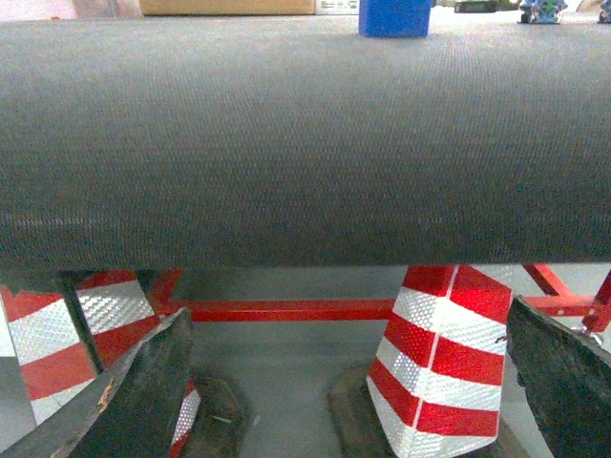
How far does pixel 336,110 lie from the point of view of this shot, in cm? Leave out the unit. 14.9
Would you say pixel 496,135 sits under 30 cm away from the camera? yes
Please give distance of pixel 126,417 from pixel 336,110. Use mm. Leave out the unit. 123
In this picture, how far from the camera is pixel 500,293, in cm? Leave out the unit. 54.5
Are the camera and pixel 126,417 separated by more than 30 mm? yes
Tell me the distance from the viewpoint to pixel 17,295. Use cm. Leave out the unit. 43.4
